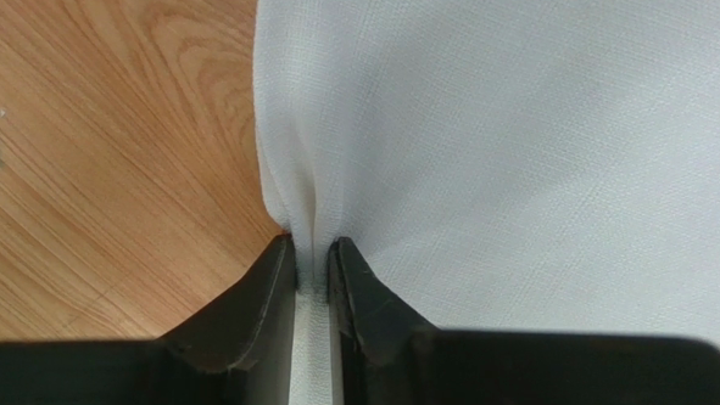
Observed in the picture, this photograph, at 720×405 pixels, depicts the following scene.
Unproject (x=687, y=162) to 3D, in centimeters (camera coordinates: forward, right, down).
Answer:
(15.0, 8.8, -1.1)

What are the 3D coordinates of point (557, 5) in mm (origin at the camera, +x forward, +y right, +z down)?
(131, 48, -48)

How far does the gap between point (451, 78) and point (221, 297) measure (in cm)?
8.1

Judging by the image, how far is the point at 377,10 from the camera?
0.422 feet

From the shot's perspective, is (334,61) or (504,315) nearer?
(334,61)

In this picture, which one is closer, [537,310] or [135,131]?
[135,131]

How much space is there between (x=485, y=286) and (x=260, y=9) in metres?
0.101

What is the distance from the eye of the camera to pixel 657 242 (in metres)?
0.159

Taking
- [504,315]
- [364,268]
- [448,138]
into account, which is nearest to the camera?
[364,268]

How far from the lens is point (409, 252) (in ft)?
0.505

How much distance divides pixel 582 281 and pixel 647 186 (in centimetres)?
3.2

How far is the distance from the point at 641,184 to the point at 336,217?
3.33 inches

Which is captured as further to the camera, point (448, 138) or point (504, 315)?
point (504, 315)

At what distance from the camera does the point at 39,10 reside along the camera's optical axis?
0.401ft

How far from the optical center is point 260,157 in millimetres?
141

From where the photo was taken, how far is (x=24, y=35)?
0.124 m

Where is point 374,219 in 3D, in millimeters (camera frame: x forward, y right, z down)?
(148, 4, 5)

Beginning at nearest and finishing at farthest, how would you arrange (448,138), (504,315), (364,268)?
(364,268) → (448,138) → (504,315)

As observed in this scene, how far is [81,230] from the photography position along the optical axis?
0.479ft

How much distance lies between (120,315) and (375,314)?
0.104 meters

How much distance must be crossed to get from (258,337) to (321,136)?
2.74 inches

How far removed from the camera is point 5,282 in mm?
151

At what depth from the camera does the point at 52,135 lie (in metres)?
0.135
